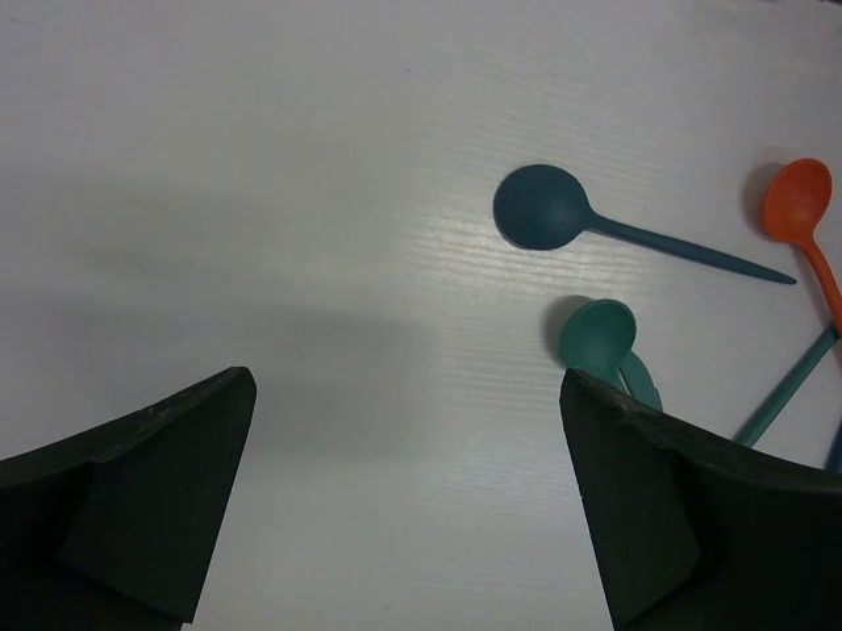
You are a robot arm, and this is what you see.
Picture the gripper moving 20cm forward the way it points: would its fingertips end up short of the dark blue plastic spoon at 542,207?
A. No
B. Yes
Answer: A
which direction does the red-orange spoon at 799,193 have to move sideways to be centered in the pic?
A. right
B. left
Answer: B
Which side of the image would the dark blue plastic spoon at 542,207 move toward on its way to the teal spoon at 779,397, the left or the right?
A. left
B. right
Answer: B
Up or down in the image: which way must the red-orange spoon at 799,193 move to reach the teal spoon at 779,397?
A. up
B. down
Answer: B
Is 6.2cm of forward travel enough to carry the fingertips beyond the point where they line up with the red-orange spoon at 799,193?
A. Yes
B. No
Answer: B
If you start at the teal spoon at 779,397 and move toward the dark blue plastic spoon at 542,207 in the picture, do you go down or up?
A. down
B. up
Answer: B
